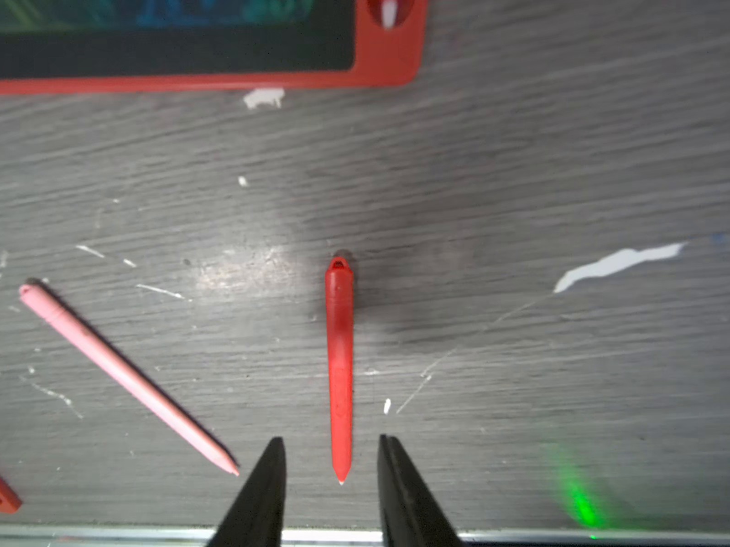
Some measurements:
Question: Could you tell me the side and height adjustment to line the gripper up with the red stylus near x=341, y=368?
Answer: 0.002 m left and 0.007 m up to line up with the red stylus near x=341, y=368.

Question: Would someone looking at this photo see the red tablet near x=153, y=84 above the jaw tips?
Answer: Yes.

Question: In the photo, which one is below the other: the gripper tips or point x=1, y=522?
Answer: In the photo, point x=1, y=522 is below the gripper tips.

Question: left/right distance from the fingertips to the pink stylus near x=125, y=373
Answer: 0.094 m left or so.

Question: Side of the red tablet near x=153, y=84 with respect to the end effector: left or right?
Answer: It's left for the red tablet near x=153, y=84.

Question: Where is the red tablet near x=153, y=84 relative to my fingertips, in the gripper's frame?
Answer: Measured from the fingertips in the gripper's frame, the red tablet near x=153, y=84 lies 0.049 m left, 0.093 m up and 0.026 m forward.

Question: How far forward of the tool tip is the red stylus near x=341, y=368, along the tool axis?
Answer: Approximately 0.025 m.

